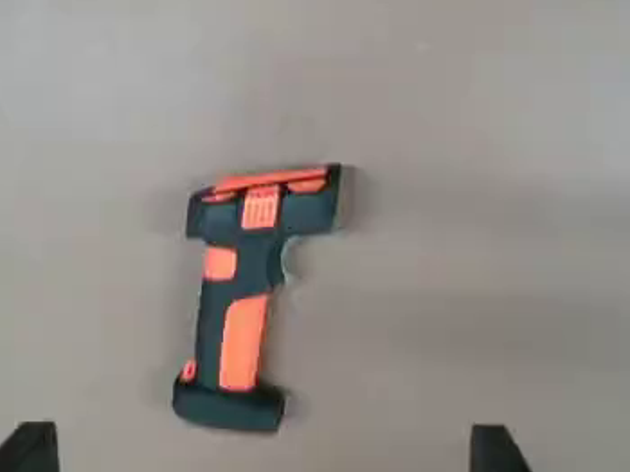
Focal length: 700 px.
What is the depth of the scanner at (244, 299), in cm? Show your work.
True size ≈ 18.1 cm
Edges: (216, 427), (272, 172)
Size in the image = √((272 - 216)² + (427 - 172)²) = 261 px
Distance = focal length · true size / size in the image = 700 · 18.1 / 261 = 48.5 cm
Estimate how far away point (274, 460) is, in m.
0.519
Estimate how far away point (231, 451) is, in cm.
51.9
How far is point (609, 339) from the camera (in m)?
0.508
